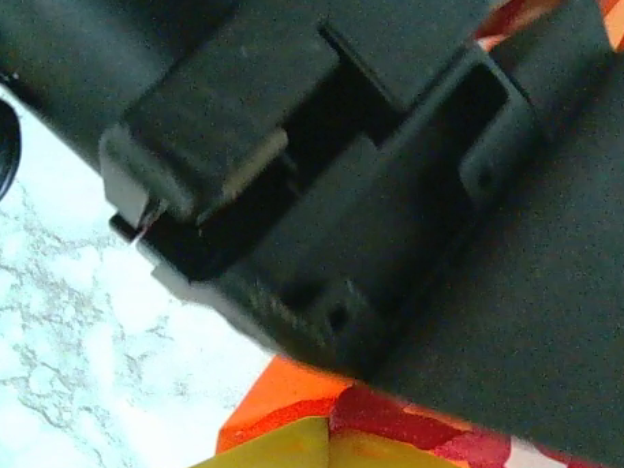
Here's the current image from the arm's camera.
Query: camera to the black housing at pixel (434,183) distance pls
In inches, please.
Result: 2.5 inches
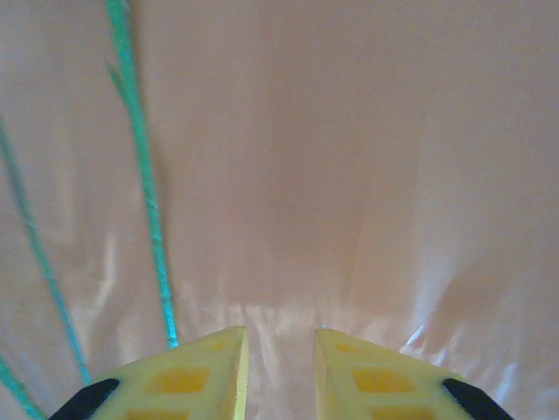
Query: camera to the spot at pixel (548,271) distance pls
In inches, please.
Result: 3.7 inches
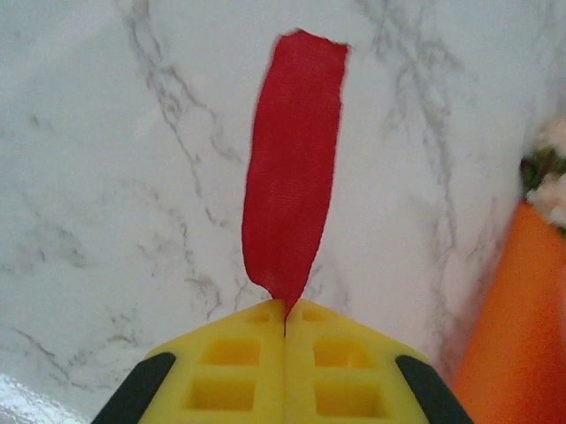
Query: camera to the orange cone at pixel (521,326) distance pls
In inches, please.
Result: 9.6 inches
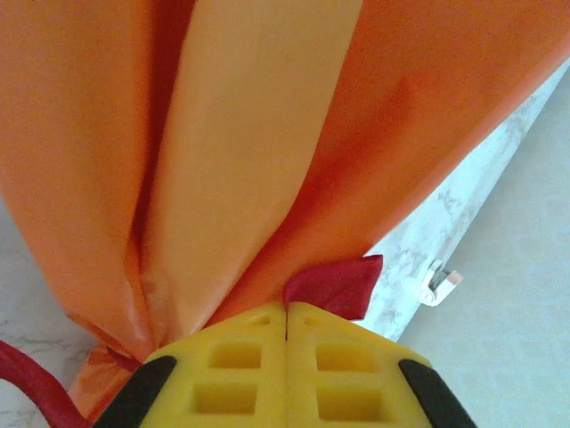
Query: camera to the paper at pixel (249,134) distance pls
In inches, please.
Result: 2.7 inches
